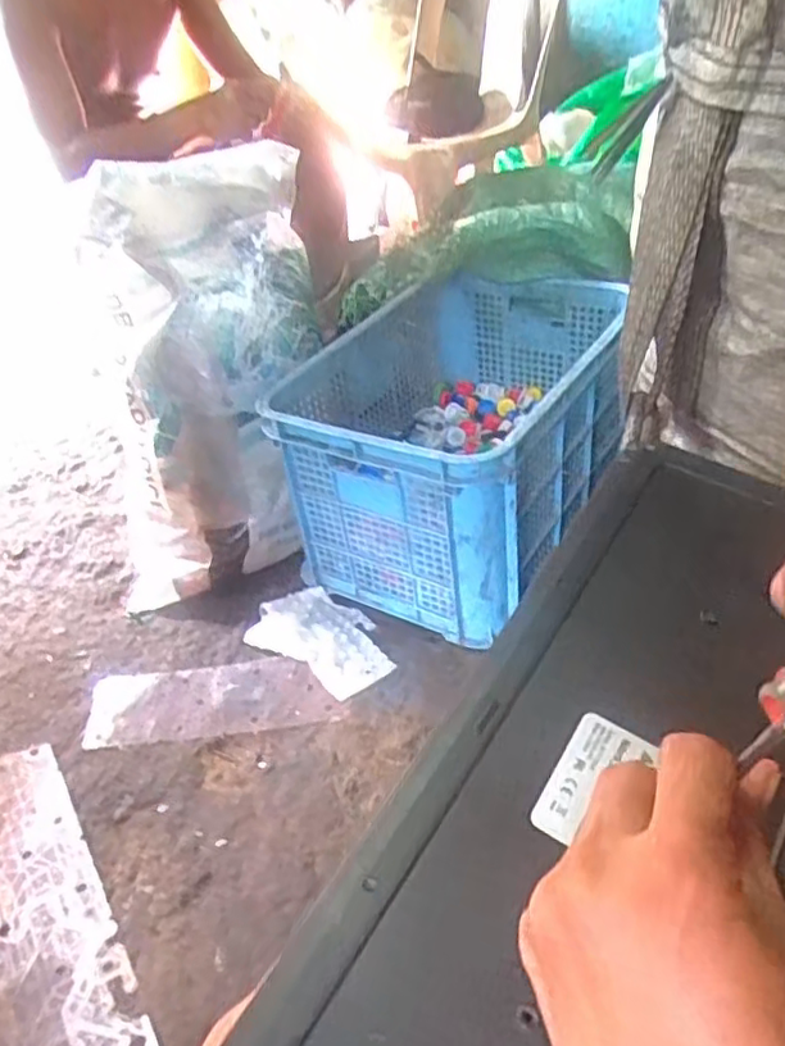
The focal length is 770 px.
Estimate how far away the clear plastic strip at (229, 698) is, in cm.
100.9
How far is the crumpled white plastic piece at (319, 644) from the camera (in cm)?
106.8
